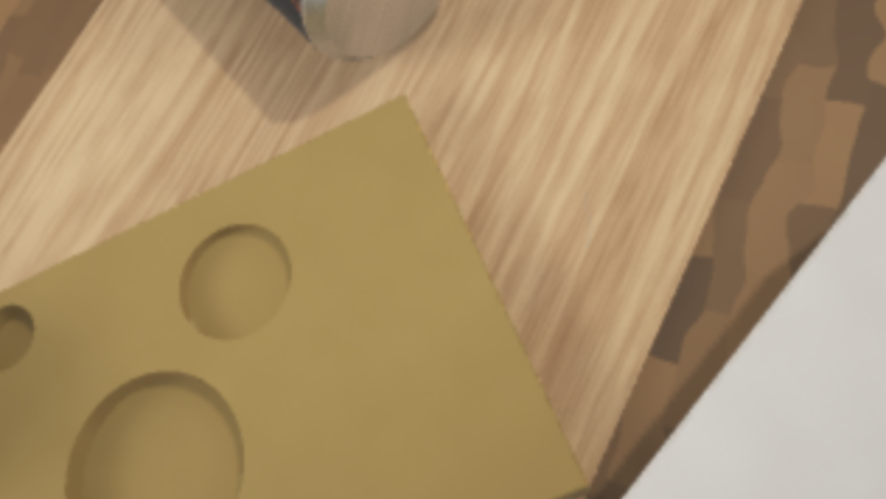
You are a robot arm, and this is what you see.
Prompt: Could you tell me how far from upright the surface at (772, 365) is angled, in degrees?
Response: 90

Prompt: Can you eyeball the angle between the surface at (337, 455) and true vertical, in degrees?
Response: 90

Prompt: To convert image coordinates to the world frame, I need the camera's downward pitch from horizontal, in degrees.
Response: 66

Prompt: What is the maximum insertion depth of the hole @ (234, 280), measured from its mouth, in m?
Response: 0.004

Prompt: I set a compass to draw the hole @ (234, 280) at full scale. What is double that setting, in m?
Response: 0.033

